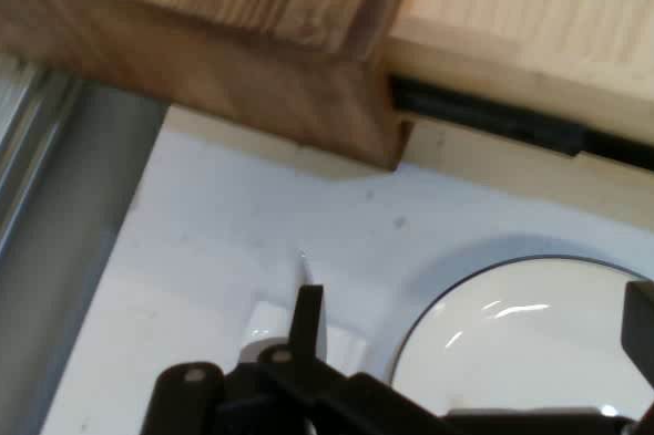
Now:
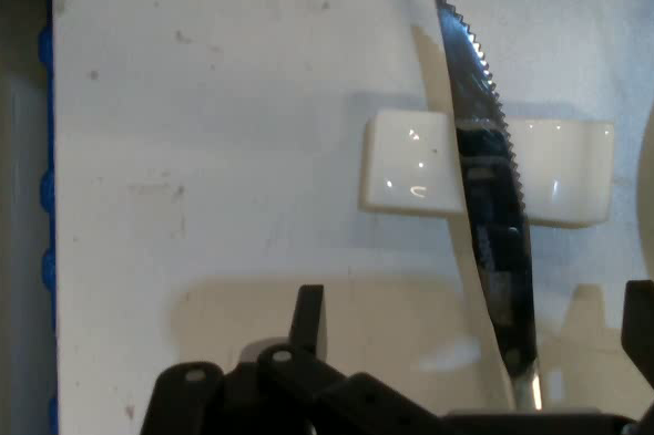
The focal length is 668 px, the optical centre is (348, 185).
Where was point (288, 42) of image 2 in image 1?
[235, 255]
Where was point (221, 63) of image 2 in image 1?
[198, 256]
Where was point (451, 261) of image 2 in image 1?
hidden
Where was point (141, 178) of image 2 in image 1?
[136, 304]
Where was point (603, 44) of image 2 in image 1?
[387, 300]
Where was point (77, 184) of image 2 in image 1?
[104, 298]
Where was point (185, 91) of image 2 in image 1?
[176, 265]
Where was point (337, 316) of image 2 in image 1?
hidden
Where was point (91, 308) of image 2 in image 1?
[84, 367]
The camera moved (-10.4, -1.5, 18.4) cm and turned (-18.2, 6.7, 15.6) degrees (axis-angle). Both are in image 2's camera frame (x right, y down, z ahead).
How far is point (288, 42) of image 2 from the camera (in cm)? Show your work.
In image 1: (235, 255)
Lens distortion: small
Without the rotation = (235, 255) rotated by (18.2, -6.7, -15.6) degrees = (146, 82)
Shift in x = 146 − 288 = -142 px
Pixels from centre = 146 − 348 = -202 px
Depth = (focal length × move right − pixels from centre × move ahead) ÷ shift = (668 × (-10.4) − (-202) × 18.4) ÷ (-142) = (-6947.2 − (-3716.8)) ÷ (-142) = -3230.4 ÷ (-142) = 22.7 cm
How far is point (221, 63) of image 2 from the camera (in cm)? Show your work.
In image 1: (198, 256)
Lens distortion: small
Without the rotation = (198, 256) rotated by (18.2, -6.7, -15.6) degrees = (109, 94)
Shift in x = 109 − 221 = -112 px
Pixels from centre = 109 − 348 = -239 px
Depth = (focal length × move right − pixels from centre × move ahead) ÷ shift = (668 × (-10.4) − (-239) × 18.4) ÷ (-112) = (-6947.2 − (-4397.6)) ÷ (-112) = -2549.6 ÷ (-112) = 22.8 cm
